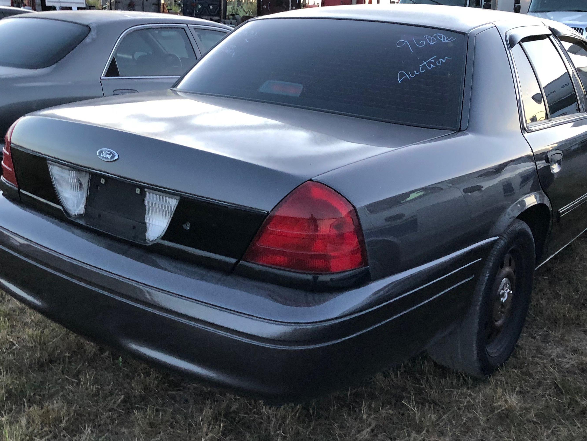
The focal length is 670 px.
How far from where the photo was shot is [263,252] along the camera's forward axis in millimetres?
1958

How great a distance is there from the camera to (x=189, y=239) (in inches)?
81.3

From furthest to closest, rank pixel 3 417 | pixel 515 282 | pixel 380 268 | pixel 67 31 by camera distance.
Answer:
1. pixel 67 31
2. pixel 515 282
3. pixel 3 417
4. pixel 380 268

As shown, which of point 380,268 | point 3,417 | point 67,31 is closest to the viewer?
point 380,268

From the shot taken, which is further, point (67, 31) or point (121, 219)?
point (67, 31)

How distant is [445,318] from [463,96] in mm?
860

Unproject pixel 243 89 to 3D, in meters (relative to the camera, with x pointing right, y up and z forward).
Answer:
(-0.22, 0.56, 2.90)

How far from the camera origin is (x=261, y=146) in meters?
2.11

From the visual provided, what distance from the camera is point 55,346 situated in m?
2.96

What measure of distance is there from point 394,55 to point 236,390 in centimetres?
153

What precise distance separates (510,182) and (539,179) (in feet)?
1.07

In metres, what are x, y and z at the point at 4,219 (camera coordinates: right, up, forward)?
(-1.07, 0.00, 2.54)

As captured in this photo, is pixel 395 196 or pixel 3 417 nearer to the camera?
pixel 395 196

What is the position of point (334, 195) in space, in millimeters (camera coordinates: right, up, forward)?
(116, 71, 1921)

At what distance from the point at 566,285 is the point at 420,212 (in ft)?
6.98

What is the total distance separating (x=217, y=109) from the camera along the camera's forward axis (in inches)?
103

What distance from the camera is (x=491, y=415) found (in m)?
2.58

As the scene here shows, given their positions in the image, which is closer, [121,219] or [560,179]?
[121,219]

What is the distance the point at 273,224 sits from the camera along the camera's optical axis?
193 centimetres

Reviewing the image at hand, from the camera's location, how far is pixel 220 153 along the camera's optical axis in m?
2.05

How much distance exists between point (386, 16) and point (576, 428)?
1891mm

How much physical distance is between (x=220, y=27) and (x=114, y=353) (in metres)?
3.86

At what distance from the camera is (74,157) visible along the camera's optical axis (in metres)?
2.30
